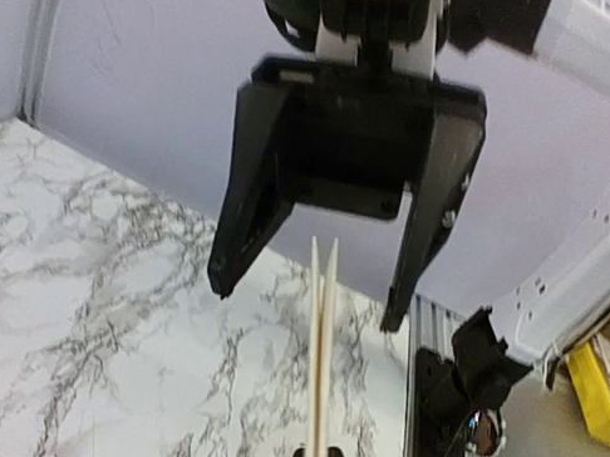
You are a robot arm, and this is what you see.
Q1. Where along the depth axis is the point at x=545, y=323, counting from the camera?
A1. The camera is 35 centimetres from the point at x=545, y=323.

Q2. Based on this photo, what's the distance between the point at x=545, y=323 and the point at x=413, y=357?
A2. Best guess: 22 centimetres.

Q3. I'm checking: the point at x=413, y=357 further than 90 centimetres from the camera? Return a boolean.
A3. false

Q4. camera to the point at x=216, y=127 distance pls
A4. I'd say 58 centimetres.

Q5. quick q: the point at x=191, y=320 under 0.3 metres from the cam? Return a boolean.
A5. false

